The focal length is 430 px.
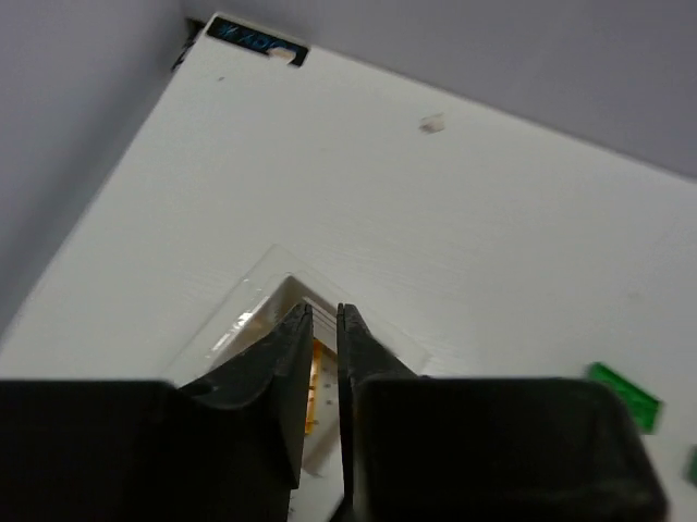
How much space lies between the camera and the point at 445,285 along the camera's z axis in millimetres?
392

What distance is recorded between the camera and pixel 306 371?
127 mm

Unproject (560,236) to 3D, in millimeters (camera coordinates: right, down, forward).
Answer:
(222, -29, 429)

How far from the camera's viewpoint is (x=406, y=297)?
1.255 ft

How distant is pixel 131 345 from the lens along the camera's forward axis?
0.336 m

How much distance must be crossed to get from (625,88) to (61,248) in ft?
1.791

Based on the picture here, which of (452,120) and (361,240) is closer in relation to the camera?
(361,240)

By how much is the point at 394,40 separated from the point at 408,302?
0.904 feet

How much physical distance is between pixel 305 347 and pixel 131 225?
0.308m

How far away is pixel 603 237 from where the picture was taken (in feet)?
1.428

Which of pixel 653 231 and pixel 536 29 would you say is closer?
pixel 536 29

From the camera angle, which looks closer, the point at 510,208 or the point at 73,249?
the point at 73,249

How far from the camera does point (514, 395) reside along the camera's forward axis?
0.106 ft

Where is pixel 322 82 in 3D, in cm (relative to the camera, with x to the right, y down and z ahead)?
(-1.9, -19.7, 45.8)

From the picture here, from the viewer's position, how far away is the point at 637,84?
0.405m

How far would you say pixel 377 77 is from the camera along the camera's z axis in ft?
1.543

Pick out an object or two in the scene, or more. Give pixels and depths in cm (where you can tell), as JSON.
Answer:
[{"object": "yellow-orange lego", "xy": [317, 364]}, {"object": "white container", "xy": [259, 297], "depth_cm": 23.1}]

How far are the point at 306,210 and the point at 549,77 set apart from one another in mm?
280
